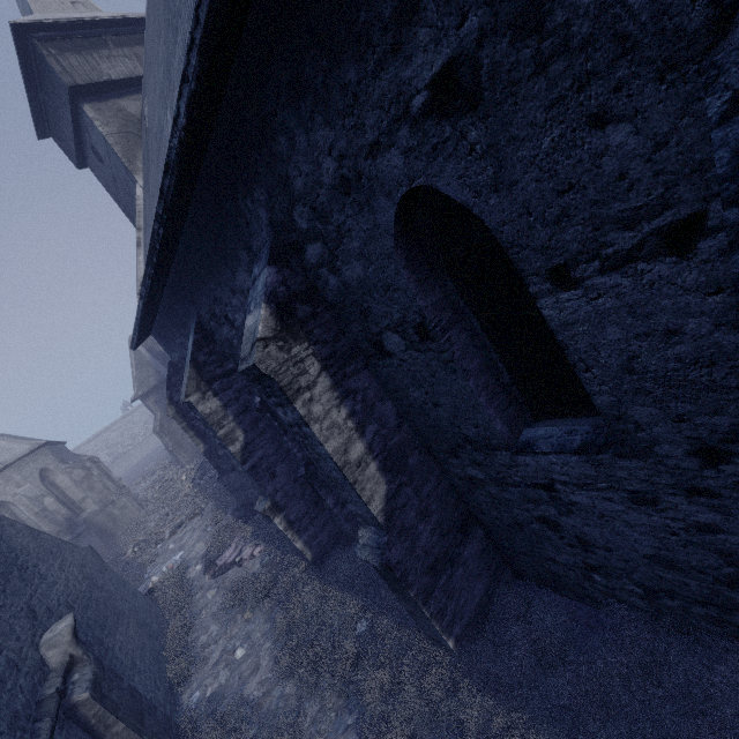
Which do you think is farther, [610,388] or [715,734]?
[715,734]

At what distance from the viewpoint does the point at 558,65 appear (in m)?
1.88

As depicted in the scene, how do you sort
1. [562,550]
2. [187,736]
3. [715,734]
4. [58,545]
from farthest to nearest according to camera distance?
[58,545] > [187,736] > [562,550] > [715,734]

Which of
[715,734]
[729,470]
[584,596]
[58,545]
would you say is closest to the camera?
[729,470]

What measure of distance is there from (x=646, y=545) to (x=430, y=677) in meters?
3.17

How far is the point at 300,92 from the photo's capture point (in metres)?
2.94

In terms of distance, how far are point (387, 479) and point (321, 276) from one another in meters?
2.61

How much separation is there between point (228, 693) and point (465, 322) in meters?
8.45

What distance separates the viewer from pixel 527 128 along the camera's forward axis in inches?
83.7

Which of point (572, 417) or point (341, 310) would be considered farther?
point (341, 310)

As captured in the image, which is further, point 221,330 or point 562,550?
point 221,330

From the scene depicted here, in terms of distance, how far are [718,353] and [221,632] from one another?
35.9ft

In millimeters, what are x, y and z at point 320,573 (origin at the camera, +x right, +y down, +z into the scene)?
(-1080, 4486, 8133)

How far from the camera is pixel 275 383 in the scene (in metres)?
4.16

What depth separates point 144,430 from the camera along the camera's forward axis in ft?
240

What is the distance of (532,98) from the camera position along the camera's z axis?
79.8 inches

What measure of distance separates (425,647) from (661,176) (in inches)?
236

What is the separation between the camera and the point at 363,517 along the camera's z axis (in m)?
4.82

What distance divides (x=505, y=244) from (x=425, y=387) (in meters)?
1.96

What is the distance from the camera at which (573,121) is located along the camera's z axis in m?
1.98

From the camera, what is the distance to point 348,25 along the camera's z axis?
7.91ft

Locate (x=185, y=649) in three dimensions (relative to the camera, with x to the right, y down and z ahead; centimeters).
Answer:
(-461, 701, 925)

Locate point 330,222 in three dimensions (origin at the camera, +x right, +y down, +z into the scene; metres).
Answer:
(-0.38, -1.43, 3.59)
